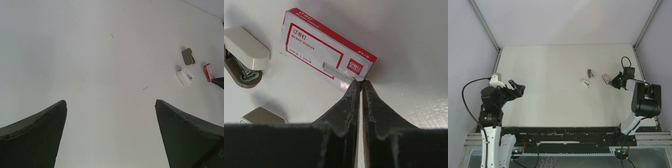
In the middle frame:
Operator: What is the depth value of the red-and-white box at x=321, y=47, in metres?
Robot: ~0.148 m
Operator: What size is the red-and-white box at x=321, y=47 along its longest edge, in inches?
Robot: ~2.8 in
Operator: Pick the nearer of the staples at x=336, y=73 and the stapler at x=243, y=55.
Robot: the staples
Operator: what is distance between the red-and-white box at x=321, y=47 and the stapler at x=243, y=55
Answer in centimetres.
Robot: ~10.0 cm
